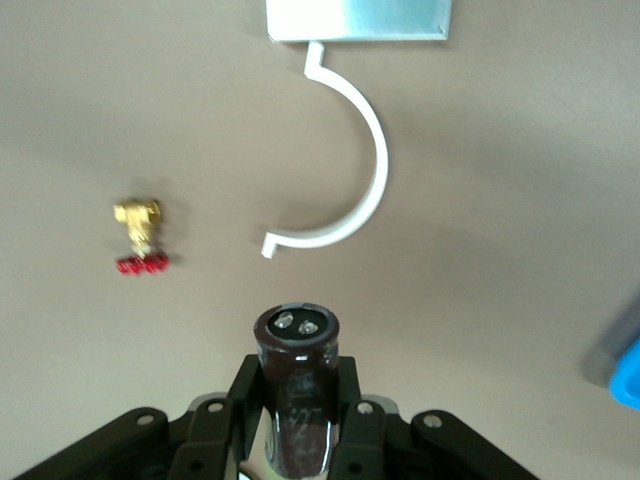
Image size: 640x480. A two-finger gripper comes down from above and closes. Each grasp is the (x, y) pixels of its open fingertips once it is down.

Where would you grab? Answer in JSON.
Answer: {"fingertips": [[120, 230], [173, 234]]}

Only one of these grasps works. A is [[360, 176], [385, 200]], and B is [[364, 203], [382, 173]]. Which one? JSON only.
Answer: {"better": "A", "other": "too_narrow"}

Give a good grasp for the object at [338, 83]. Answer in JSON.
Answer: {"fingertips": [[360, 176], [394, 186]]}

